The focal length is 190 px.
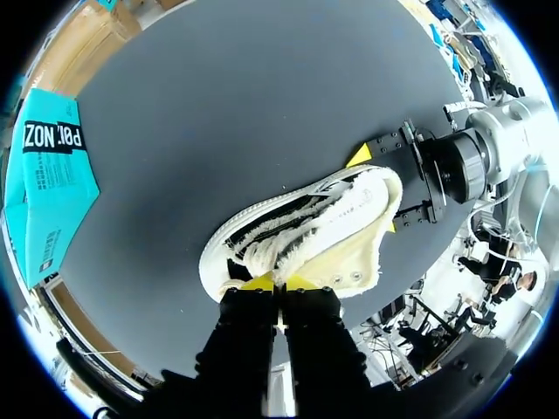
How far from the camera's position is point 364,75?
0.673ft

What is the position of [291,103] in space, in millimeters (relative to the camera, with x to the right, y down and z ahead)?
(12, -125, 201)

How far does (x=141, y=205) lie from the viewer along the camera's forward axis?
0.195 metres

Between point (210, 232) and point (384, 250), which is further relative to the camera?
point (384, 250)

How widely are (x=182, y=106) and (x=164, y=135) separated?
4.3 cm

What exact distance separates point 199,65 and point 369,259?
308 millimetres

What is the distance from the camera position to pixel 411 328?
1230mm

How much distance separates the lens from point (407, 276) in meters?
0.281

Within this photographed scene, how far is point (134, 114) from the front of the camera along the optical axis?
0.562 ft

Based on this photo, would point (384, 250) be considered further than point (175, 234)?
Yes

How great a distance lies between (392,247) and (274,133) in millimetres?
251

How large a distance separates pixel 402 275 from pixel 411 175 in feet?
0.611

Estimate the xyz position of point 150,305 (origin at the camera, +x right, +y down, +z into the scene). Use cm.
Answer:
(-22.0, 17.0, 21.8)

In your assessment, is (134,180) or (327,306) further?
(134,180)

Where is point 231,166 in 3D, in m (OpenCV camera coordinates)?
(-0.058, -0.045, 0.205)

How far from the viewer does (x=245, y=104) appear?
0.638ft

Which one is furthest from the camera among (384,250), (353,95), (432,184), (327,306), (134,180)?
(384,250)

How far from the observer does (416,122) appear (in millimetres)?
230

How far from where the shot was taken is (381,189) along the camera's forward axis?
20.2 centimetres

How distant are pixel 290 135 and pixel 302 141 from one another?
16 mm

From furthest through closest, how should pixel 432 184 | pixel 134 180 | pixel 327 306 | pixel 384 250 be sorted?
1. pixel 384 250
2. pixel 134 180
3. pixel 432 184
4. pixel 327 306

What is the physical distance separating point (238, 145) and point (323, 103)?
12.0cm

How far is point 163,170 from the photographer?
193 millimetres
